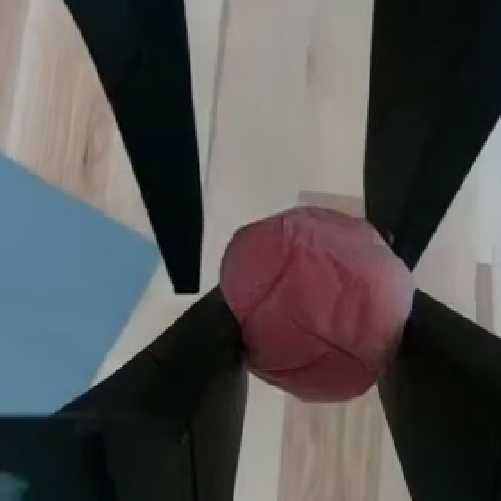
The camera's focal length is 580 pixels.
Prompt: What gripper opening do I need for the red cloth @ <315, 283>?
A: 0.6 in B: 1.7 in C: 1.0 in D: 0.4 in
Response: C

